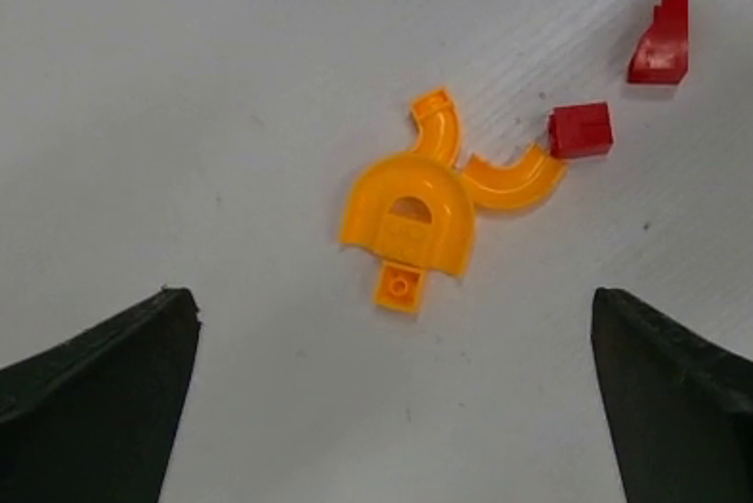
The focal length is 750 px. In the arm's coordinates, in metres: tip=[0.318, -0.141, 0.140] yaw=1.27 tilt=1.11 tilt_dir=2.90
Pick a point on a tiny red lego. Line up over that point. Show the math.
Tiny red lego: at (580, 131)
Spot straight below the gripper: (443, 342)
Offset right in the picture: about 0.052 m
Offset up in the picture: about 0.073 m
Picture right, in the arm's axes = (cos(yaw), sin(yaw)) = (cos(1.27), sin(1.27)) = (0.296, 0.955)
Picture up, in the arm's axes = (-sin(yaw), cos(yaw)) = (-0.955, 0.296)
Move = offset right * picture right + offset up * picture up = 0.052 * (0.296, 0.955) + 0.073 * (-0.955, 0.296) = (-0.054, 0.071) m
Goal = tip + move = (0.318, -0.141) + (-0.054, 0.071) = (0.264, -0.070) m
Length of the move = sqrt((-0.054)^2 + 0.071^2) = 0.089 m
Lined up already (within 0.02 m)? 0.089 >= 0.02, so no
